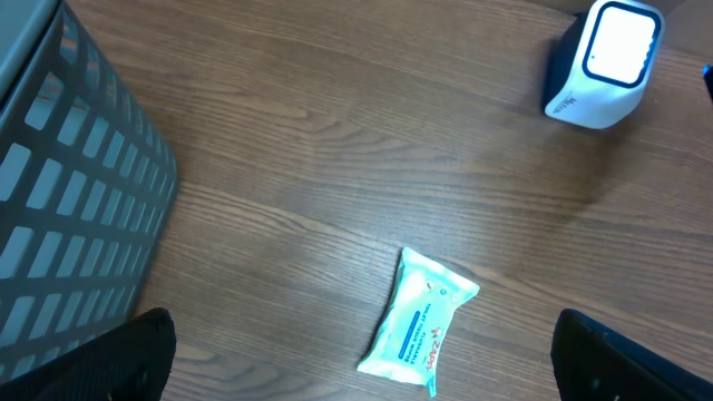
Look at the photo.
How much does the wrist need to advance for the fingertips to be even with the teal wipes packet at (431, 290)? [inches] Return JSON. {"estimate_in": 8.8}
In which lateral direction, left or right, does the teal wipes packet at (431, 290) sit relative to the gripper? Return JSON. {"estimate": "right"}
